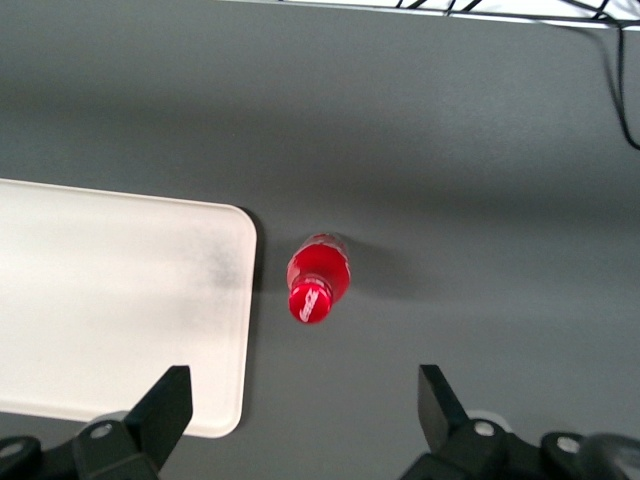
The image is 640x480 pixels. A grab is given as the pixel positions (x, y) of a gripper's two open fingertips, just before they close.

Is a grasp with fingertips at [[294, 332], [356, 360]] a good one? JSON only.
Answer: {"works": false, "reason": "misses"}

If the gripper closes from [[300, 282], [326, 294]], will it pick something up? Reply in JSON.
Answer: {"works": false, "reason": "too_narrow"}

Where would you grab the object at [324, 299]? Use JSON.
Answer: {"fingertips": [[261, 280], [365, 285]]}

